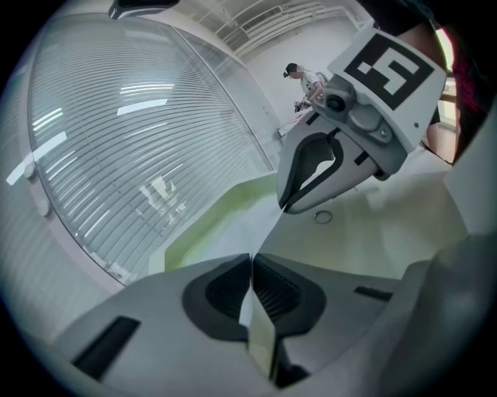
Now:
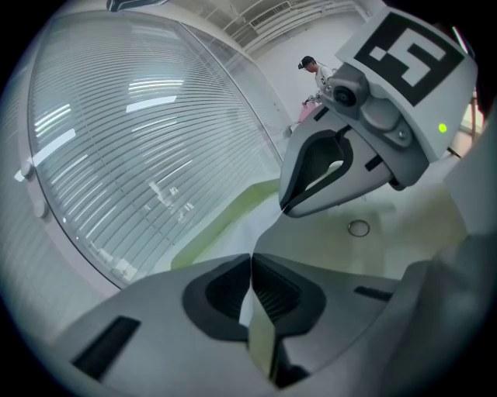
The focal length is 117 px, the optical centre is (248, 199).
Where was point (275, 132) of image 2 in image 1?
[263, 135]
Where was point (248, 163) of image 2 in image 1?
[235, 166]
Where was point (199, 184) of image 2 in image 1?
[189, 185]
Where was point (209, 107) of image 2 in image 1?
[198, 112]
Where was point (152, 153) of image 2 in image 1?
[145, 157]
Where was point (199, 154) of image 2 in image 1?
[188, 158]
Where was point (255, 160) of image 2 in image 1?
[242, 162]
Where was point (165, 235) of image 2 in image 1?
[158, 233]
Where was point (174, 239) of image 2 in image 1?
[166, 236]
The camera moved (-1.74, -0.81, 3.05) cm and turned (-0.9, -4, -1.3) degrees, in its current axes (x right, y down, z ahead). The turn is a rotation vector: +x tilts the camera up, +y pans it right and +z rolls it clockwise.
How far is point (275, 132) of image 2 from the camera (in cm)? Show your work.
In image 1: (263, 135)
Lens distortion: too large to triangulate
Estimated depth ≈ 101.0 cm
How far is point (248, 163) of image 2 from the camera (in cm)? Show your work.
In image 1: (235, 166)
Lens distortion: small
Without the rotation = (235, 166) rotated by (0.9, 4, 1.3) degrees = (244, 164)
Shift in x = 244 - 248 = -4 px, too small to triangulate
Estimated depth ≈ 57.5 cm
